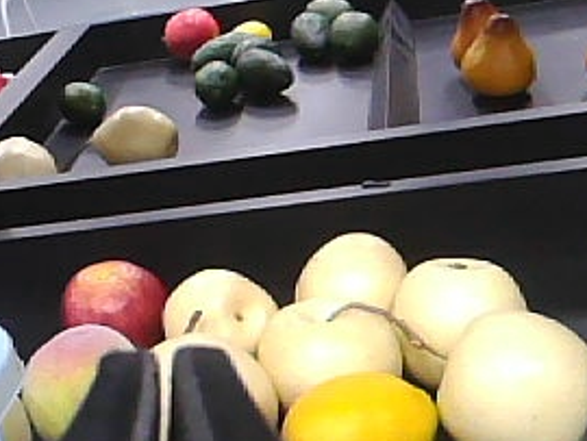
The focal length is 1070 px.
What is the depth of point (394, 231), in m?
0.799
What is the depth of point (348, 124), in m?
1.169
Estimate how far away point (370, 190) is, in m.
0.802
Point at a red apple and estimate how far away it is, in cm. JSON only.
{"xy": [192, 29], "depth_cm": 152.6}
